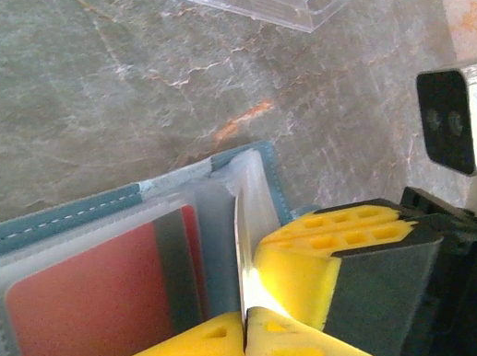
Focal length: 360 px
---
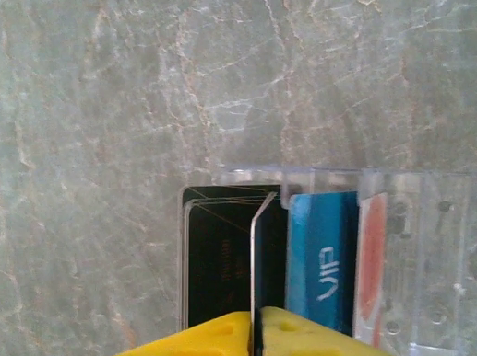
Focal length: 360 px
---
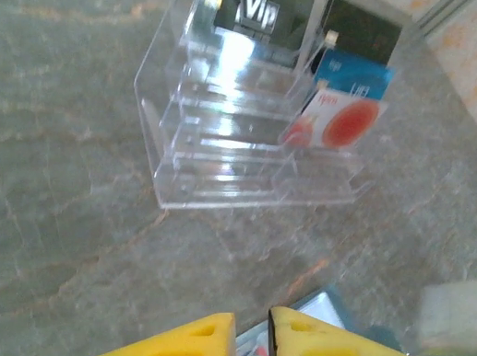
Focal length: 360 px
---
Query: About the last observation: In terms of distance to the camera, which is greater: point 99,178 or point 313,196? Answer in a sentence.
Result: It's point 313,196.
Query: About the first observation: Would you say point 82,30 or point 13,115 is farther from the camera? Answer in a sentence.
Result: Point 82,30 is further away.
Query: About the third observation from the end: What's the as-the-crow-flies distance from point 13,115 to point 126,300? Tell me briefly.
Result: Just about 2.6in.
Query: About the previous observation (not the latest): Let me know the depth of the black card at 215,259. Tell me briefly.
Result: Approximately 4.7in.
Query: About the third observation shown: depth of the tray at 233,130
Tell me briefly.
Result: Depth: 10.1in.
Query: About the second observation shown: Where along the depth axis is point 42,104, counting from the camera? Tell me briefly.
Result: Maybe 10.8in.
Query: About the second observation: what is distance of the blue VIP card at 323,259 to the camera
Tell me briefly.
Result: Maybe 5.4in.
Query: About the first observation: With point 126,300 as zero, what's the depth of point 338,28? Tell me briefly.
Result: 6.6in farther.
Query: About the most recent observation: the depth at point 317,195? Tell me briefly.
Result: Roughly 12.6in from the viewpoint.
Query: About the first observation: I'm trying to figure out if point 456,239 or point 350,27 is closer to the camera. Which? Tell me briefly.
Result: Should be point 456,239.
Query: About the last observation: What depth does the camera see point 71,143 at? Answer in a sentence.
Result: Its depth is about 8.7in.
